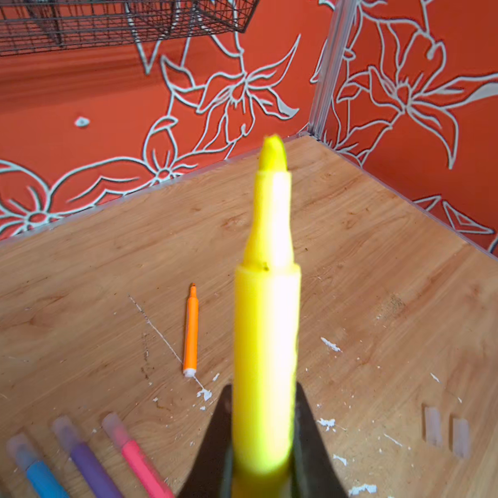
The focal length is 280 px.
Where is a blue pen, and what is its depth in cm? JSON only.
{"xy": [21, 448], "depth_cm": 27.6}
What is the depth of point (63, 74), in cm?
39.5
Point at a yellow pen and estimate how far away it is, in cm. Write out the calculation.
Position in the image: (267, 274)
Edge pixels: (234, 315), (298, 317)
Size in the image = √((298 - 234)² + (317 - 315)²) = 64 px
Real size ≈ 1.4 cm
Depth = focal length × real size / size in the image = 280 × 1.4 / 64 = 6.1 cm
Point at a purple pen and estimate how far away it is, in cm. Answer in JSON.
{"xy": [84, 457], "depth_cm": 27.6}
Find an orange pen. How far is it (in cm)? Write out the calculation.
Position in the image: (192, 305)
Edge pixels: (189, 377), (193, 284)
Size in the image = √((193 - 189)² + (377 - 284)²) = 93 px
Real size ≈ 12.0 cm
Depth = focal length × real size / size in the image = 280 × 12.0 / 93 = 36.1 cm
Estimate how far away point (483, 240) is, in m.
0.602
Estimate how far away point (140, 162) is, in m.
0.544
